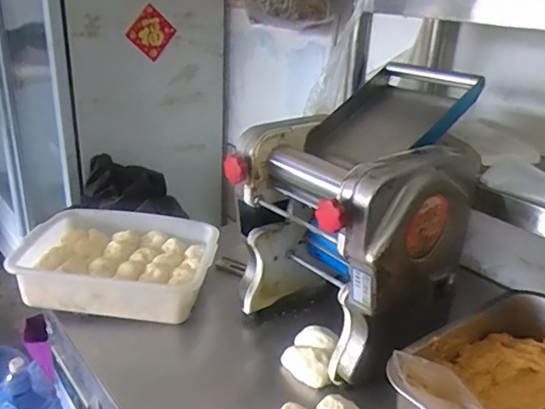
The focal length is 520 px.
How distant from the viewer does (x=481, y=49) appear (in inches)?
43.37

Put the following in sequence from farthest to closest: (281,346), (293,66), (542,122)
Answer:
(293,66), (542,122), (281,346)

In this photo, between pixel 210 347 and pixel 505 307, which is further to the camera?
pixel 210 347

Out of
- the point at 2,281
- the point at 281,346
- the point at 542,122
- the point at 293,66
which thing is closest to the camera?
the point at 281,346

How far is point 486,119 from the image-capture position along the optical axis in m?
1.111

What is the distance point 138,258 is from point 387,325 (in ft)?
1.681

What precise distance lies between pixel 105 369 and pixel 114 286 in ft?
0.477

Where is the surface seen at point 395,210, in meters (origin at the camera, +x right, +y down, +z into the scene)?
(0.161, 0.008, 0.680)

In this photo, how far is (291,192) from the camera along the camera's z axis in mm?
841

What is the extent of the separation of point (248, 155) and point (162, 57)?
1.050 meters

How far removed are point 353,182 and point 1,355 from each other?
1174mm

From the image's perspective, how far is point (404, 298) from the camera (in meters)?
0.761

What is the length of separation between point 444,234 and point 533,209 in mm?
166

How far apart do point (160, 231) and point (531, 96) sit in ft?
2.635

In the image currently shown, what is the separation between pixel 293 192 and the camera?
0.844 metres

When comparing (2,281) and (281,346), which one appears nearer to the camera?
(281,346)

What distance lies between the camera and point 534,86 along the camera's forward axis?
3.334 ft

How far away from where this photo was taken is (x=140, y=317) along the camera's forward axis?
3.014 feet

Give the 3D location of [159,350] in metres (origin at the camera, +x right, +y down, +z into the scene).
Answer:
(-0.199, 0.256, 0.913)

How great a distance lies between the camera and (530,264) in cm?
109.6

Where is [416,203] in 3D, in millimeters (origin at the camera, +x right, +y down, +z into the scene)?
(191, -2, 689)

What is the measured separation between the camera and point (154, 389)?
36.78 inches

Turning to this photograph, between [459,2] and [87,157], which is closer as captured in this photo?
[459,2]
